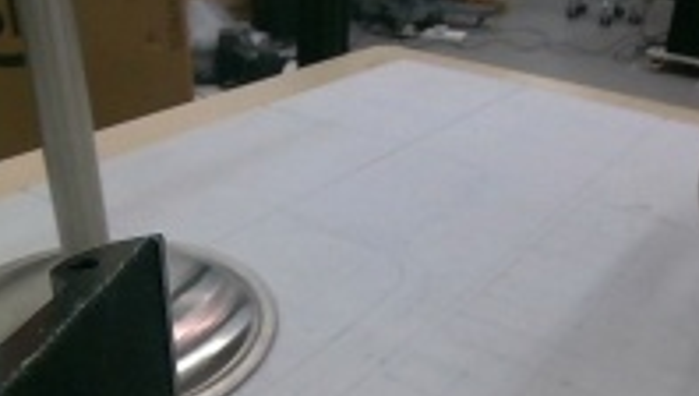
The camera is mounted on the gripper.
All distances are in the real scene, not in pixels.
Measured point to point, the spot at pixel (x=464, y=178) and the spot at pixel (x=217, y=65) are 223.5 centimetres apart.
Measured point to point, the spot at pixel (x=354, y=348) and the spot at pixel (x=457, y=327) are 4.8 centimetres apart.
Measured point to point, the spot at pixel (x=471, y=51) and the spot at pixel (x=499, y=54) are 13.0 centimetres apart.
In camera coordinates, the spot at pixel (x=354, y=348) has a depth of 32.0 centimetres.
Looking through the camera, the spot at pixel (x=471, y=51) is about 336.9 centimetres away.
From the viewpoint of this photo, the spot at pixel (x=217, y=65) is 261.9 centimetres away.
